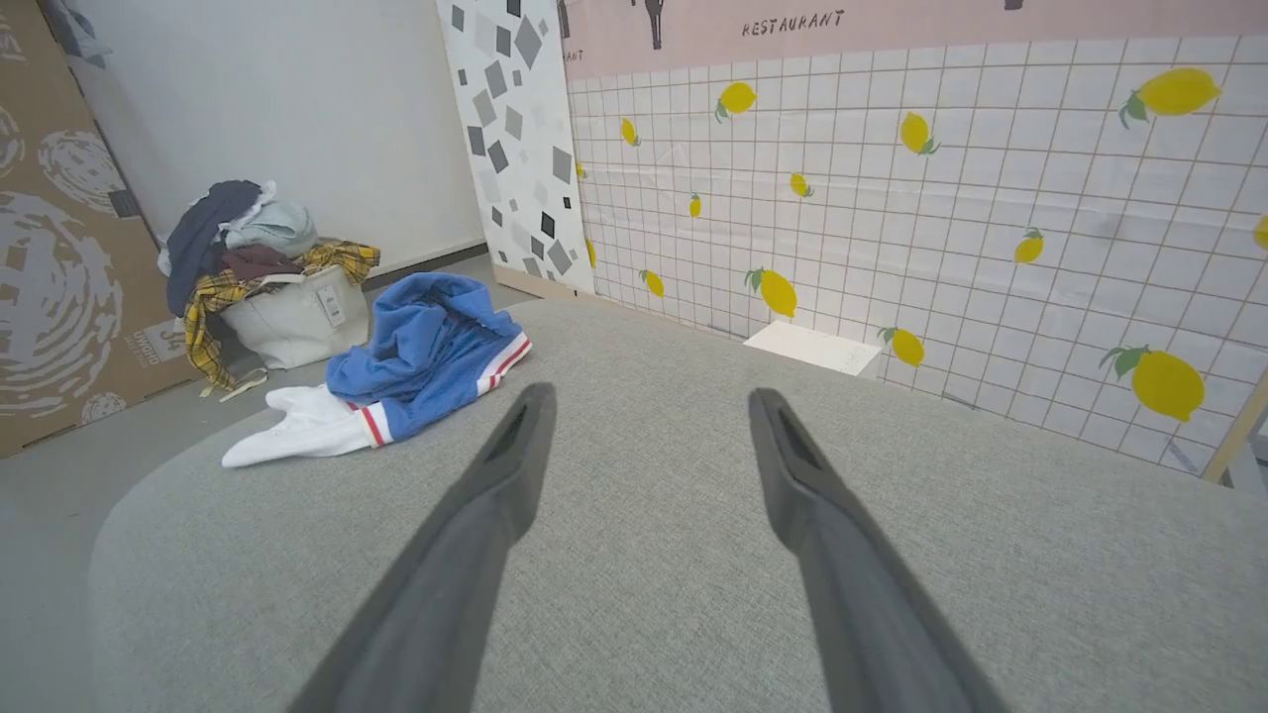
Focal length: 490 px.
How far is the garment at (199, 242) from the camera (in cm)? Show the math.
Physical size: about 36.3 cm
Endpoints: (167, 303), (233, 180)
Apparent size = sqrt((233 - 167)^2 + (303 - 180)^2) = 140 px
Depth = focal length * physical size / apparent size = 490 * 36.3 / 140 = 127.0 cm
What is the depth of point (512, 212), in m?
1.528
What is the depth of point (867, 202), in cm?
81.5
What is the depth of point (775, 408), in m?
0.101
